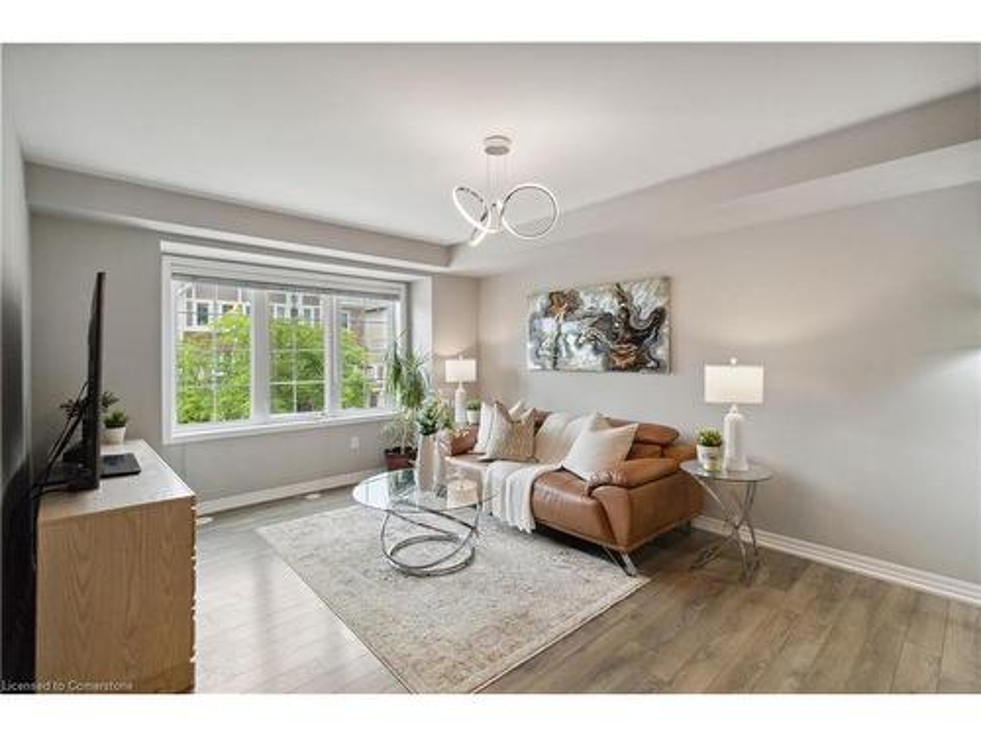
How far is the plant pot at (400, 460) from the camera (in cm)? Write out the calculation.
Endpoints: (384, 458), (415, 458)
Actual size: about 33.3 cm
Size in the image = 415 - 384 = 31 px
Focal length: about 450 px
Distance from the camera = focal length * actual size / size in the image = 450 * 33.3 / 31 = 483.4 cm
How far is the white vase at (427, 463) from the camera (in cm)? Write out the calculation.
Endpoints: (425, 435), (424, 492)
Actual size: about 37.6 cm
Size in the image = sqrt((425 - 424)^2 + (492 - 435)^2) = 57 px
Distance from the camera = focal length * actual size / size in the image = 450 * 37.6 / 57 = 296.8 cm
